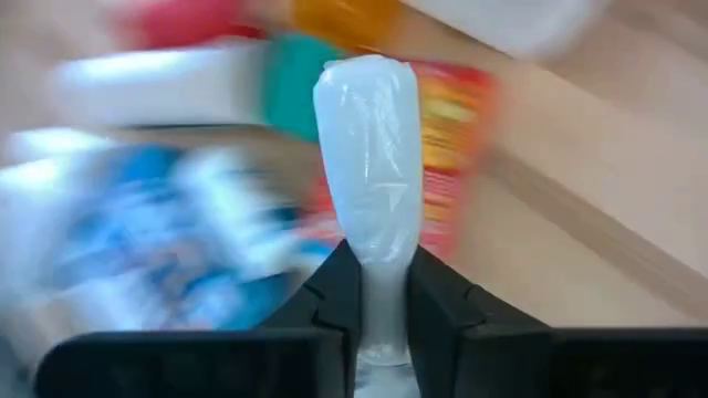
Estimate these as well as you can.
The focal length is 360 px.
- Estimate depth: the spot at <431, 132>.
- About 19.3 centimeters from the camera.
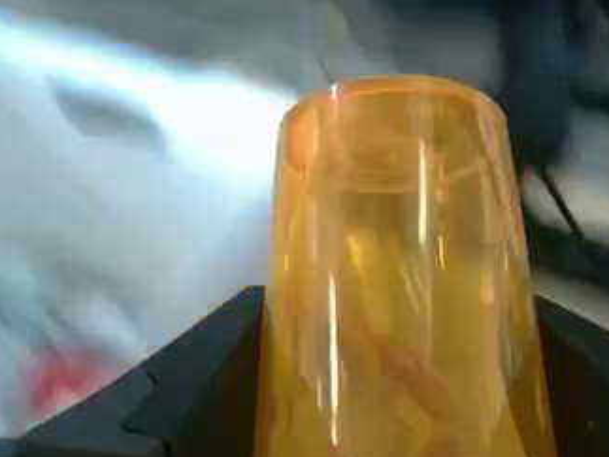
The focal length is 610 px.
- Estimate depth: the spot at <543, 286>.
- About 56.6 centimeters from the camera.
